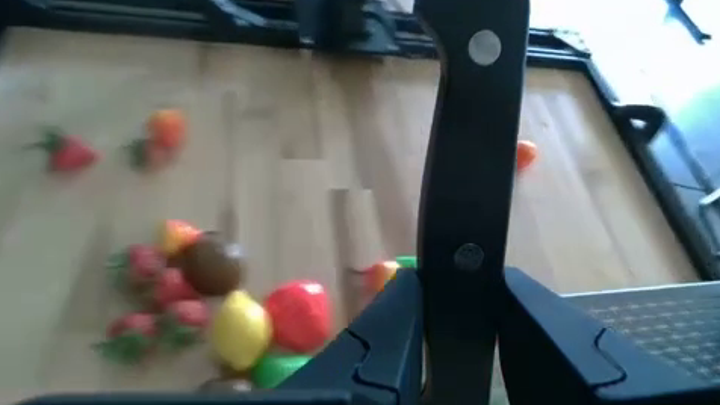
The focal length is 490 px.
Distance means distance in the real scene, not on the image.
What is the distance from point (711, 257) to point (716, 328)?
25.0 cm

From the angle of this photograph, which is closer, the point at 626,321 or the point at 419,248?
the point at 419,248

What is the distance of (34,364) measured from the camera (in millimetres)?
371

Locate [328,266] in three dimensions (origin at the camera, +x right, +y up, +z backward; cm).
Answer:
(-2.6, -5.8, -45.2)

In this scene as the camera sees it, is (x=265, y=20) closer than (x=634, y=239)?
No

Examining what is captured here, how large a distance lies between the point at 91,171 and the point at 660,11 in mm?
3298

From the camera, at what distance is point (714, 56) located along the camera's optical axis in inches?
101.93

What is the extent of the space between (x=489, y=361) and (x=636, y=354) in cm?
3.7

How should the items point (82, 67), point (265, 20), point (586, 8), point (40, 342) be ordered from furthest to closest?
point (586, 8), point (265, 20), point (82, 67), point (40, 342)

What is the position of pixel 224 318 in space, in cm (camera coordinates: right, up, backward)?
(-9.8, -8.5, -37.4)

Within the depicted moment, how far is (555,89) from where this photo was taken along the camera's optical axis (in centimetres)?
67.3

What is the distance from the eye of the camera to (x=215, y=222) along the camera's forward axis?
0.461m

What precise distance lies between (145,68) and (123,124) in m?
0.086

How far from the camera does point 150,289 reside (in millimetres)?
392

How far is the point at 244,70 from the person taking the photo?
22.99 inches

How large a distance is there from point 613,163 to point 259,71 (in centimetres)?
45.6

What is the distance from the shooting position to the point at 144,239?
440 mm

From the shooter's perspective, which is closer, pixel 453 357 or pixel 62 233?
pixel 453 357

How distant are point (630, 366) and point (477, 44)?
0.056m

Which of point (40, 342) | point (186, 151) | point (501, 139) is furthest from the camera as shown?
point (186, 151)

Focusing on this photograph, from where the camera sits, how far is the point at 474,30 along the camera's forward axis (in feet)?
0.271

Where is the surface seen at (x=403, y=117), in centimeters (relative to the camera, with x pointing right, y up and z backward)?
(5.3, 10.2, -58.5)

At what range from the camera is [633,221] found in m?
0.546
